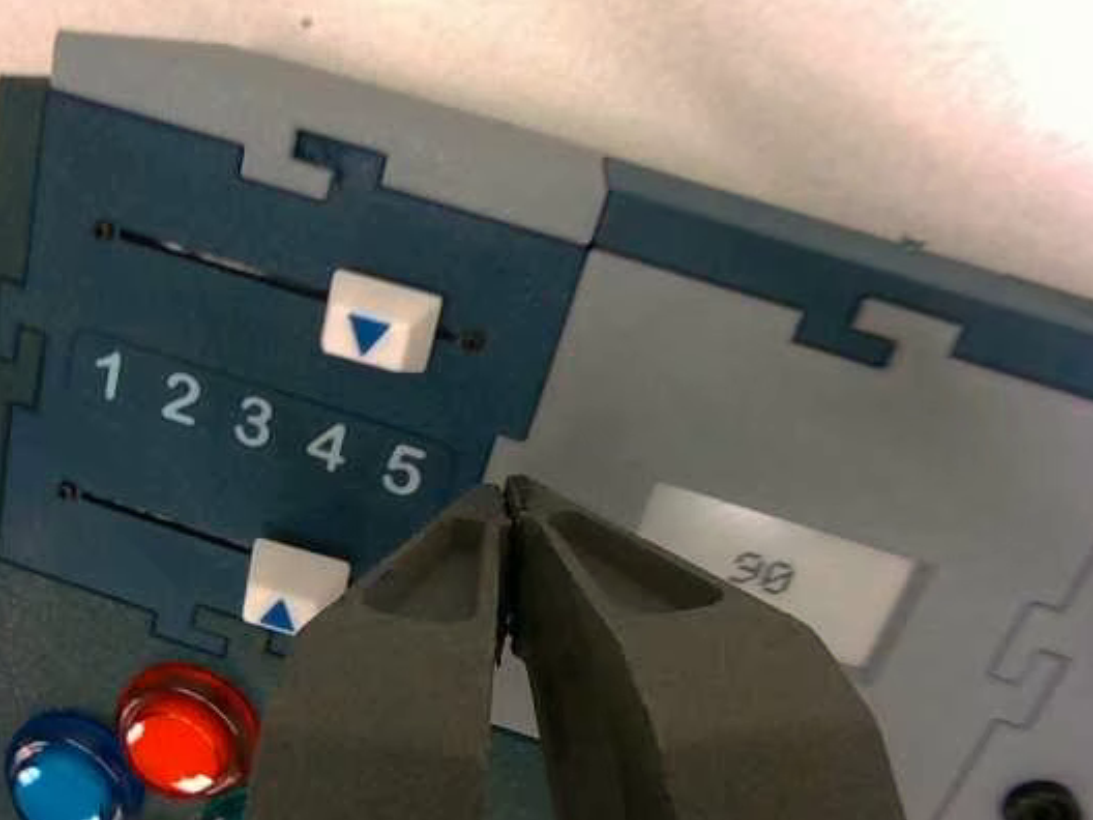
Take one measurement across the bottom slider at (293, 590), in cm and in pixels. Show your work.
Physical size ~ 1.5 cm
Edges: (283, 631), (304, 549)
Apparent size = sqrt((304 - 283)**2 + (631 - 549)**2) = 85 px
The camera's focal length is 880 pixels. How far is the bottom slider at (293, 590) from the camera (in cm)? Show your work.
Distance = focal length * physical size / apparent size = 880 * 1.5 / 85 = 15.5 cm
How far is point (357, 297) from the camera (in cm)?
14.6
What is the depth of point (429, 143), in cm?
14.9
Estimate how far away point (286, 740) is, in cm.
7.0
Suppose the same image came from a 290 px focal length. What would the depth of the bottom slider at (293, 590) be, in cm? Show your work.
Distance = focal length * physical size / apparent size = 290 * 1.5 / 85 = 5.1 cm
